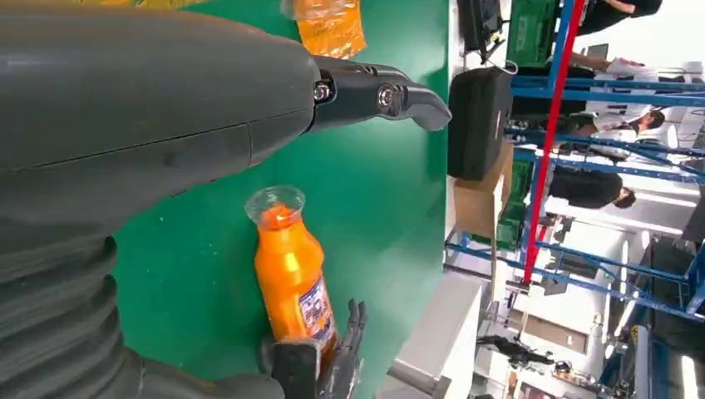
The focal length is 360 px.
The straight-line distance between point 265,209 and the bottle seen at 290,274 is 7.5 centimeters.
The straight-line distance between point 262,184 and point 339,49 is 20.5 centimeters.
The straight-line distance between point 391,128 and point 324,44 is 20.9 centimeters.
Comparing the bottle seen at 290,274 and point 324,44, the smaller distance from the camera belongs to the bottle seen at 290,274.
